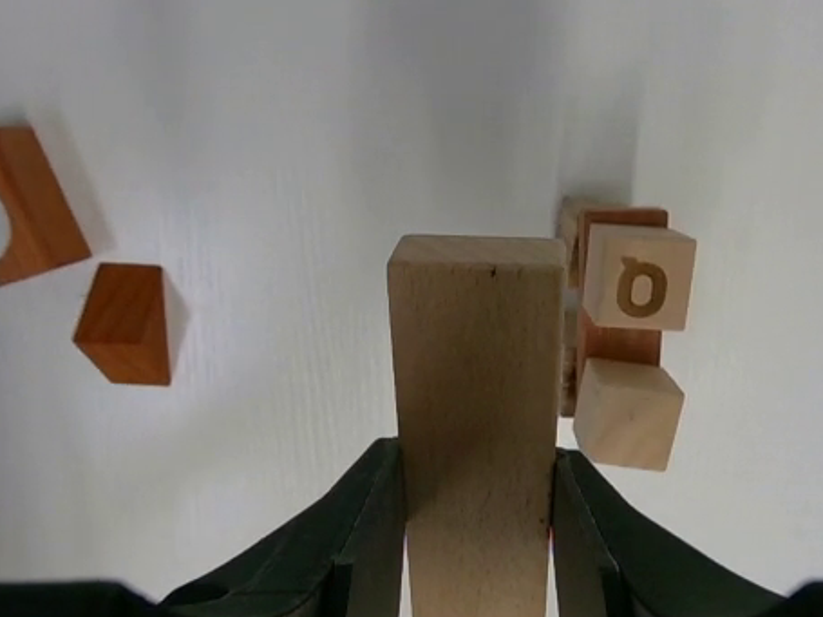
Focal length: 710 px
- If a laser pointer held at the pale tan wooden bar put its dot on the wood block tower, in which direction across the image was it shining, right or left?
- Right
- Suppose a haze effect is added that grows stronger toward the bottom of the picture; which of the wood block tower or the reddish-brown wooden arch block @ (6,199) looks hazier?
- The wood block tower
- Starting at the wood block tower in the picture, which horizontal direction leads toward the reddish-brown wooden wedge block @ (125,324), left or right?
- Left
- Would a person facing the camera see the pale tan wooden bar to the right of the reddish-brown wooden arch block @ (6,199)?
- No
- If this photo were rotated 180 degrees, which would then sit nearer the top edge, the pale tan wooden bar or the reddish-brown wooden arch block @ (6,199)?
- The pale tan wooden bar
